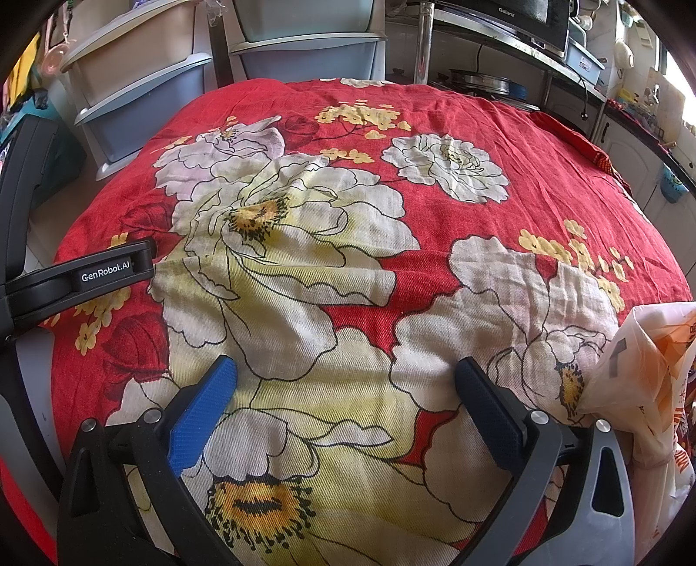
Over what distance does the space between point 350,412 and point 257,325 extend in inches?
2.11

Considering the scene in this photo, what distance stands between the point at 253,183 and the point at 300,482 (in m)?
0.179

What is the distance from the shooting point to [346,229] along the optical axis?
14.0 cm

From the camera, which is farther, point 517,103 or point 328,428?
point 517,103

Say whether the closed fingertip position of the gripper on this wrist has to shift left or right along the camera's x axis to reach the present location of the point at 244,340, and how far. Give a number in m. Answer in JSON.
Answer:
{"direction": "left", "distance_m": 0.045}

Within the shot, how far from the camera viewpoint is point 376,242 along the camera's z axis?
0.135 meters

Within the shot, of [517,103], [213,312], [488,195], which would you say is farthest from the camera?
[517,103]

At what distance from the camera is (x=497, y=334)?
10.8cm

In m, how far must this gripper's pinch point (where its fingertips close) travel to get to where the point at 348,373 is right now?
0.028

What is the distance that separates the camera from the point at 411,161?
192 mm

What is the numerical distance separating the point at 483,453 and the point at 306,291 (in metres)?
0.104

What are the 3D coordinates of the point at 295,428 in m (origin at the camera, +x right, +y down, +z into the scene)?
(-0.019, 0.054, 0.090)

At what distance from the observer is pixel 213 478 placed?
0.244 feet

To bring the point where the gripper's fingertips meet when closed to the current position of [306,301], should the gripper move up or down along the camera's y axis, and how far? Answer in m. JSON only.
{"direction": "up", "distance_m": 0.030}

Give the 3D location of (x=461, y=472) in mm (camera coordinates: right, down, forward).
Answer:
(45, 72, 77)

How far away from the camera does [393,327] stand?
11.1cm

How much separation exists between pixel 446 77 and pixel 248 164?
2.953 ft

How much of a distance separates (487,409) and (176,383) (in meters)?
0.126

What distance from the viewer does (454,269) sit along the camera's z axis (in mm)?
126

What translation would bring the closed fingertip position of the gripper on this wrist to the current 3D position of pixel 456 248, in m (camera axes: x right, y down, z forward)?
(0.059, -0.057, 0.006)

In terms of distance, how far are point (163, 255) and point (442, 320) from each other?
6.25 inches

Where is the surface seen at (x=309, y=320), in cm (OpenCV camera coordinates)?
(-1.5, 1.4, 11.1)

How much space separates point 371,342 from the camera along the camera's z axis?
0.352ft

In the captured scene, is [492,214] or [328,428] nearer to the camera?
[328,428]

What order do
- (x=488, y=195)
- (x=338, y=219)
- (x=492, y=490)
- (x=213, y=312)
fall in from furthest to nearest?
1. (x=488, y=195)
2. (x=338, y=219)
3. (x=213, y=312)
4. (x=492, y=490)

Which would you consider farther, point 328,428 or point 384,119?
point 384,119

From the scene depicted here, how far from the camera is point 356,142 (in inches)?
8.27
